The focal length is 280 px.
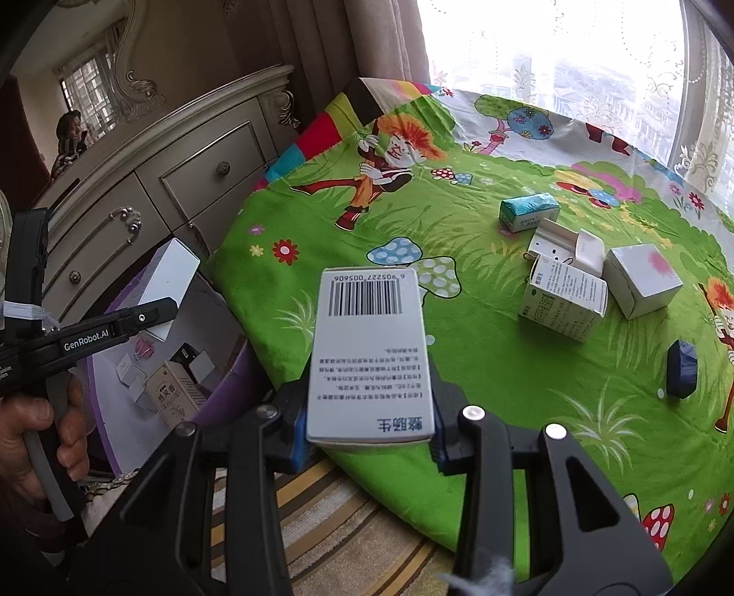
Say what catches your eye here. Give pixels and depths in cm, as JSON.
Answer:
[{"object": "green cartoon cloth", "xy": [459, 367], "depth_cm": 19.7}, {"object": "white barcoded medicine box", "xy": [369, 353], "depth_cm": 9.0}]

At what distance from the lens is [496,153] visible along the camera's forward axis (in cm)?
42.2

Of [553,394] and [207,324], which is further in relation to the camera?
[207,324]

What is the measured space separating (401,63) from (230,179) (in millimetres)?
401

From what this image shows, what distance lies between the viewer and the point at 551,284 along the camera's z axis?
0.604 ft

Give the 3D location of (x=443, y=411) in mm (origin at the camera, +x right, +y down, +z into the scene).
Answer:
(22, 39, 79)

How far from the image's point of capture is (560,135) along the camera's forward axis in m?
0.402

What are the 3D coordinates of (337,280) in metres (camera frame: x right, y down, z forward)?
(-0.013, -0.002, 0.110)

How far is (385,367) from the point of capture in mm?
86

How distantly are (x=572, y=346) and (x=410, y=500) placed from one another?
172 mm

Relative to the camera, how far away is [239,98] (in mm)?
402

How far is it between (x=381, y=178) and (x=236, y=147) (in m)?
0.309

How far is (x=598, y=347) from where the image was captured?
0.586ft

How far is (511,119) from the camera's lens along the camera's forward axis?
453 millimetres

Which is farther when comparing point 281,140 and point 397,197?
point 281,140

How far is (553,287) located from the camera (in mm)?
182

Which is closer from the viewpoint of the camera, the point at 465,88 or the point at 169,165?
the point at 169,165

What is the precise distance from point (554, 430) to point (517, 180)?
1.264 ft
